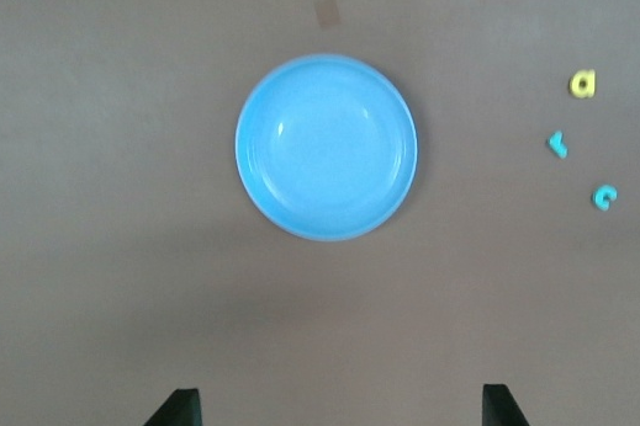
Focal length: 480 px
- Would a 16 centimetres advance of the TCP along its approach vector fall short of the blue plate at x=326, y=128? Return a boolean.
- true
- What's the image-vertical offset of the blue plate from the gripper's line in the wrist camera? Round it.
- up 13 centimetres
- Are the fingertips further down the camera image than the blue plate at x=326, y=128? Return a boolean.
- true
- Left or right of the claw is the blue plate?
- left
